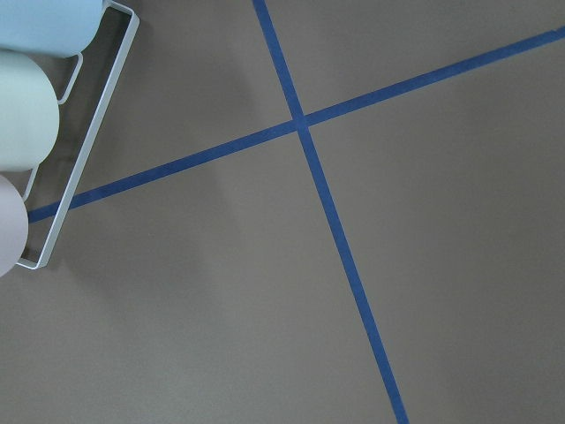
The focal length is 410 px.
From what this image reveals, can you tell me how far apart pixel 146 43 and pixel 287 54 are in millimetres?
116

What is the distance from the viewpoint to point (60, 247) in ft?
1.126

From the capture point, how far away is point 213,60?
1.120ft

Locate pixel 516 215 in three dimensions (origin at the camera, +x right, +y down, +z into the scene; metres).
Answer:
(0.202, 0.001, 0.354)

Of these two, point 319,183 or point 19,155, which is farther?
point 319,183

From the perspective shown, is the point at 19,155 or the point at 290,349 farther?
the point at 290,349

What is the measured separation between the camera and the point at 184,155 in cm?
34.4

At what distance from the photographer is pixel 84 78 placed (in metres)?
0.337

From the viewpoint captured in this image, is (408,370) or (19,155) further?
(408,370)

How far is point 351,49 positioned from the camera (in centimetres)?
34.5

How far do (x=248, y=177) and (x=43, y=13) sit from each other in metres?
0.177

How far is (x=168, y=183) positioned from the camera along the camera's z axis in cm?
34.4

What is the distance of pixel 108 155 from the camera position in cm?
34.2

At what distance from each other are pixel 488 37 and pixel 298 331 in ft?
0.978

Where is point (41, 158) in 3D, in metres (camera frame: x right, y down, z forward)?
(-0.150, -0.035, 0.255)

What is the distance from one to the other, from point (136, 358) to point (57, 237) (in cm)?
12.1

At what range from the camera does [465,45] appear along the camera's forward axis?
0.347 metres

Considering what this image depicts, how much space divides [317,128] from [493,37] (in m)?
0.169

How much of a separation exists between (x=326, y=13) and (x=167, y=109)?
15.5cm

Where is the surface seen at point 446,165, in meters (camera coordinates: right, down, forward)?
(0.139, -0.042, 0.350)

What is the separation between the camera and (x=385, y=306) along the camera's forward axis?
1.160 ft
